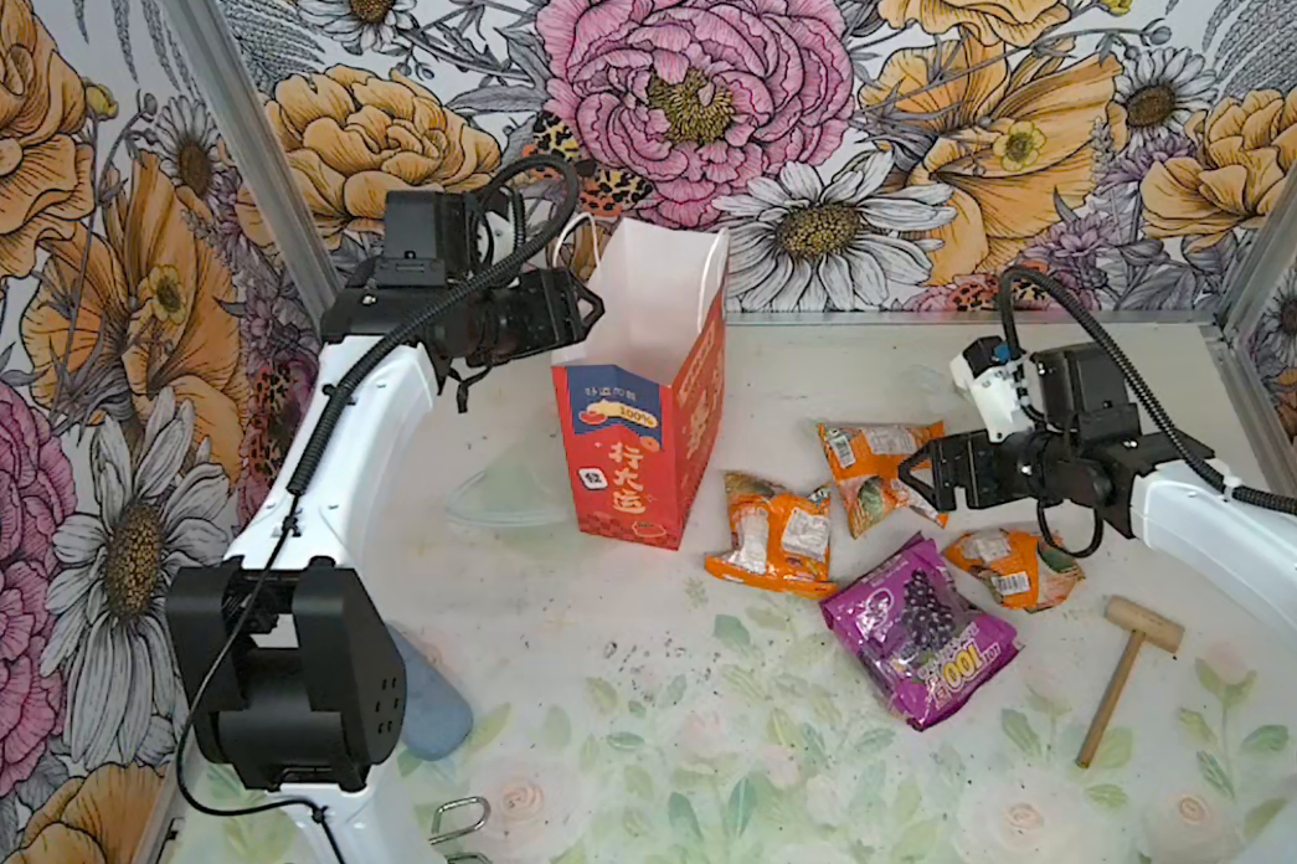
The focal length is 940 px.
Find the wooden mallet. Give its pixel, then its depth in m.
(1144, 625), 0.942 m
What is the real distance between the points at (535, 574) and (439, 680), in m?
0.149
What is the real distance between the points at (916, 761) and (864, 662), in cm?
10.1
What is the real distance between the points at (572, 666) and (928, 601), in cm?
35.8
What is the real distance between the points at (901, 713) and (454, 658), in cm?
44.1
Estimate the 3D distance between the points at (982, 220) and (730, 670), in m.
0.623
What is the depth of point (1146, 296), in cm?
127.1
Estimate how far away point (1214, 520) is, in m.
0.591
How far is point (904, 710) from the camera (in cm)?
86.1
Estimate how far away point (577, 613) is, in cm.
96.8
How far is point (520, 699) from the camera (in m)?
0.909
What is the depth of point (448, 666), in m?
0.936
